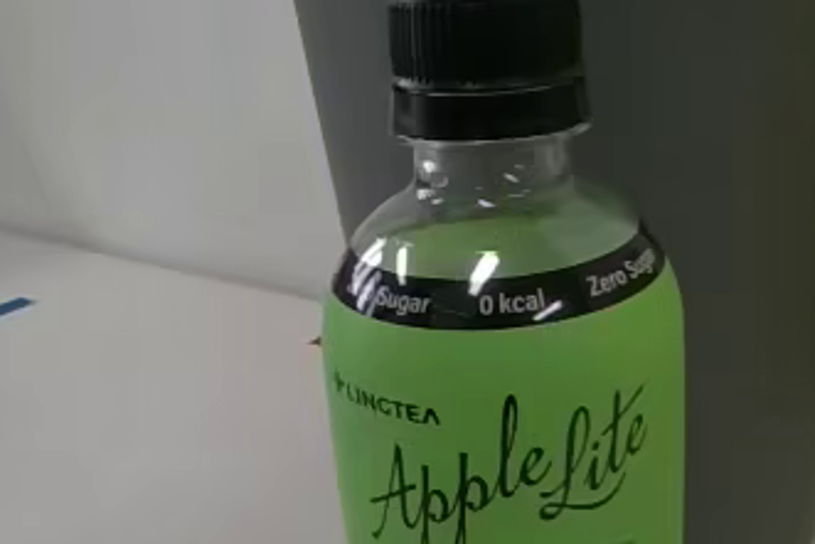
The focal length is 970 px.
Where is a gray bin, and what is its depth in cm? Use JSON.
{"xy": [744, 60], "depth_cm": 23.0}
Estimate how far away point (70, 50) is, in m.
0.614
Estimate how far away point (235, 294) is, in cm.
61.1
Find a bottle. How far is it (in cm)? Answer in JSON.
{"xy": [503, 377], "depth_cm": 14.0}
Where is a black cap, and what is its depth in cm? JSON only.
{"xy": [473, 60], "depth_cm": 13.9}
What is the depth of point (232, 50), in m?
0.540
